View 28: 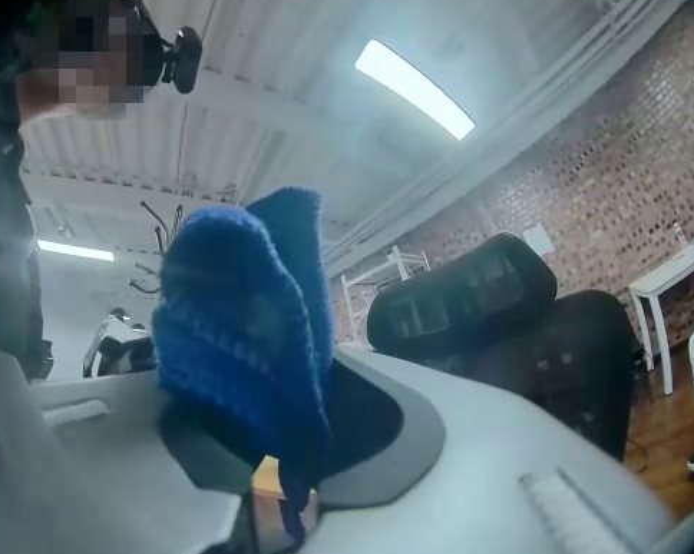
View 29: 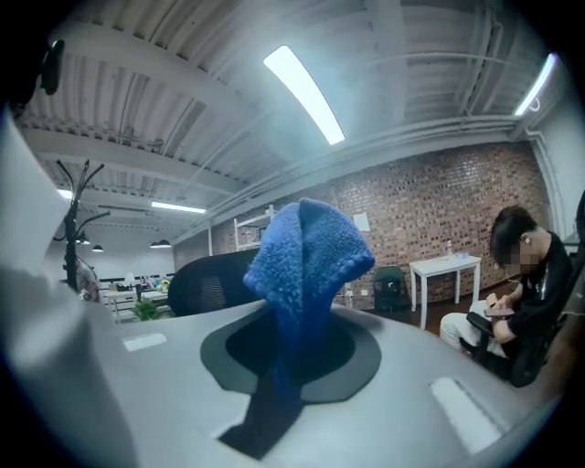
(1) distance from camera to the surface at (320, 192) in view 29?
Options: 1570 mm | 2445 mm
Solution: 2445 mm
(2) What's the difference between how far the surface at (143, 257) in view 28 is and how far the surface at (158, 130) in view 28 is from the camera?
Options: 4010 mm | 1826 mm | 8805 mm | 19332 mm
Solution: 1826 mm
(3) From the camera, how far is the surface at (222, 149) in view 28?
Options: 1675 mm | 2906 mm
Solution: 1675 mm
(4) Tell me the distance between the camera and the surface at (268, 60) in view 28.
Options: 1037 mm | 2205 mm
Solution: 1037 mm
